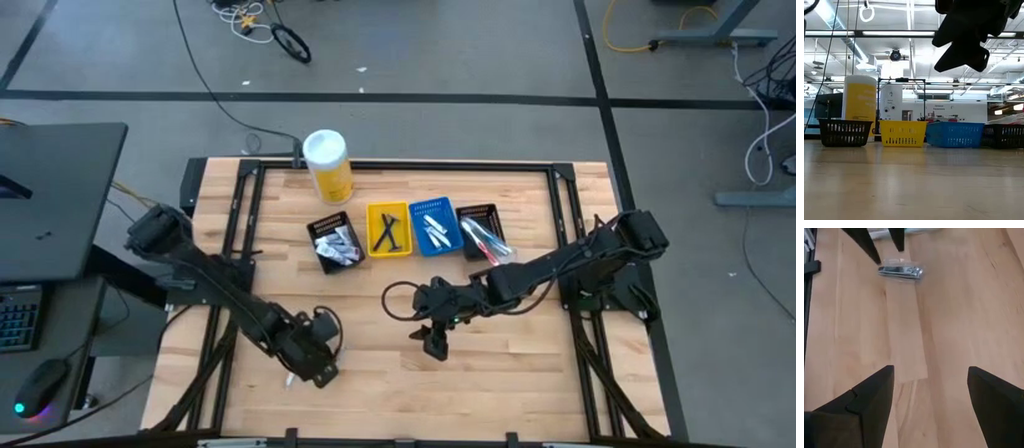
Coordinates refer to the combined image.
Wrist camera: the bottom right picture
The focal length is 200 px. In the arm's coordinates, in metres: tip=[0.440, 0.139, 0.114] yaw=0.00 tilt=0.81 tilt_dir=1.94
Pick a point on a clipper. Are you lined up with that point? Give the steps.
Clipper: pixel (900, 271)
Where the gripper would land if it went straight down: (965, 395)
Error right in the picture ≈ -0.077 m
Error up in the picture ≈ 0.179 m
Picture right, in the arm's axes = (cos(yaw), sin(yaw)) = (cos(0.00), sin(0.00)) = (1.000, 0.000)
Picture up, in the arm's axes = (-sin(yaw), cos(yaw)) = (0.000, 1.000)
Move = error right * picture right + error up * picture up = -0.077 * (1.000, 0.000) + 0.179 * (0.000, 1.000) = (-0.077, 0.179) m
New position = tip + move = (0.440, 0.139) + (-0.077, 0.179) = (0.363, 0.318) m
Length of the move = sqrt((-0.077)^2 + 0.179^2) = 0.195 m
Lined up (within 0.02 m)? 0.195 >= 0.02, so no
